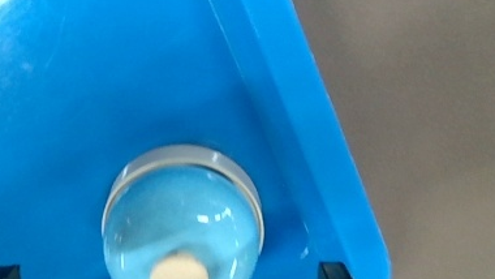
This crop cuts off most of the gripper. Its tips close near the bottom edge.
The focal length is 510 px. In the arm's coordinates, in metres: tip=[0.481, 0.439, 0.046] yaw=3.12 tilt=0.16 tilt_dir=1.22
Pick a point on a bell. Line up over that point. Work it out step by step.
Bell: at (184, 230)
Where the gripper would land: (171, 258)
Gap right in the picture ≈ 0.005 m
Gap up in the picture ≈ 0.007 m
Picture right, in the arm's axes = (cos(yaw), sin(yaw)) = (cos(3.12), sin(3.12)) = (-1.000, 0.022)
Picture up, in the arm's axes = (-sin(yaw), cos(yaw)) = (-0.022, -1.000)
Move = gap right × picture right + gap up × picture up = 0.005 × (-1.000, 0.022) + 0.007 × (-0.022, -1.000) = (-0.005, -0.007) m
New position = tip + move = (0.481, 0.439) + (-0.005, -0.007) = (0.476, 0.432) m
Length of the move = √((-0.005)² + (-0.007)²) = 0.009 m
Lined up before moving (within 0.02 m)? 0.009 < 0.02, so yes
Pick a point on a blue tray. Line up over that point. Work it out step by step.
Blue tray: at (263, 34)
Where the gripper would land: (171, 258)
Gap right in the picture ≈ 0.030 m
Gap up in the picture ≈ 0.075 m
Picture right, in the arm's axes = (cos(yaw), sin(yaw)) = (cos(3.12), sin(3.12)) = (-1.000, 0.022)
Picture up, in the arm's axes = (-sin(yaw), cos(yaw)) = (-0.022, -1.000)
Move = gap right × picture right + gap up × picture up = 0.030 × (-1.000, 0.022) + 0.075 × (-0.022, -1.000) = (-0.032, -0.074) m
New position = tip + move = (0.481, 0.439) + (-0.032, -0.074) = (0.449, 0.365) m
Length of the move = √((-0.032)² + (-0.074)²) = 0.081 m
Lined up before moving (within 0.02 m)? 0.081 ≥ 0.02, so no
